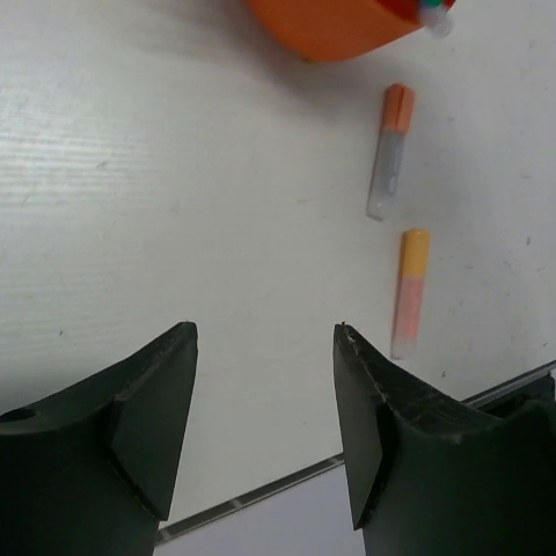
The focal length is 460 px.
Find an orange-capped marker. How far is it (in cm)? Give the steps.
Position in the image: (400, 97)
Edges: (379, 219), (402, 85)
Size in pixels = sqrt((402 - 379)^2 + (219 - 85)^2) = 136 px
True size ≈ 11.7 cm
Distance = focal length * true size / size in pixels = 460 * 11.7 / 136 = 39.6 cm
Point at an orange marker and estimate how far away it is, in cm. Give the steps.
Position in the image: (416, 240)
Edges: (401, 358), (417, 228)
Size in pixels = sqrt((417 - 401)^2 + (358 - 228)^2) = 131 px
True size ≈ 11.8 cm
Distance = focal length * true size / size in pixels = 460 * 11.8 / 131 = 41.4 cm
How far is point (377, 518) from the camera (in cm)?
8.2
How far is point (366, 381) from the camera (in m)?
0.094
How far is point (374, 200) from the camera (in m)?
0.387
